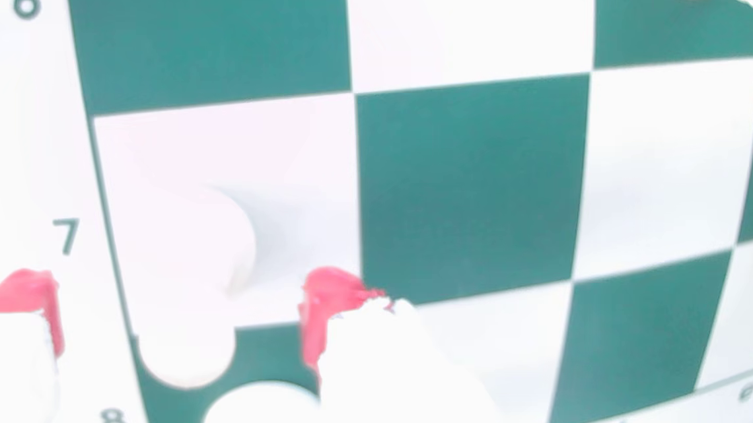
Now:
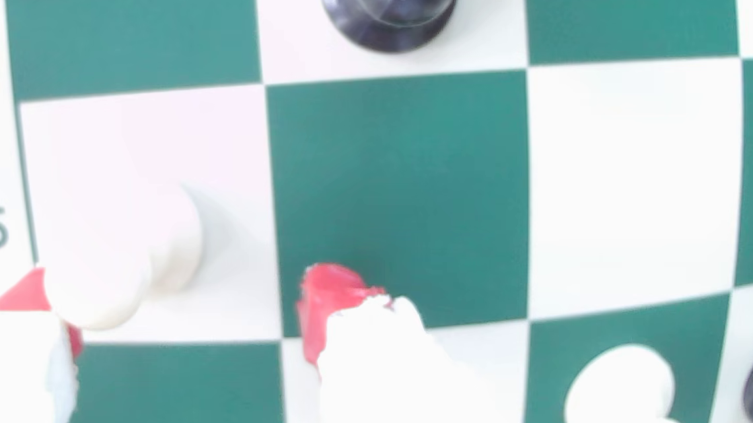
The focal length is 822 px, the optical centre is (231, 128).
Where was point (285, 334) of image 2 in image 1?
out of view
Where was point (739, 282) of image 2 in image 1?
out of view
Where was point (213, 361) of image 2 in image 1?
out of view
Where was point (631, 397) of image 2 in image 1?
out of view
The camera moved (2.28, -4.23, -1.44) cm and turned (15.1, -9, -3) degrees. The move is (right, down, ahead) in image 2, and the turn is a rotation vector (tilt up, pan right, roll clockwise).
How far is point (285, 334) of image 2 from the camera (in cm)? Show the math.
Match in image 1: out of view, so can't triangulate
Depth: about 11.6 cm
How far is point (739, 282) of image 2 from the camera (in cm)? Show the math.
Match in image 1: out of view, so can't triangulate
Depth: about 10.4 cm
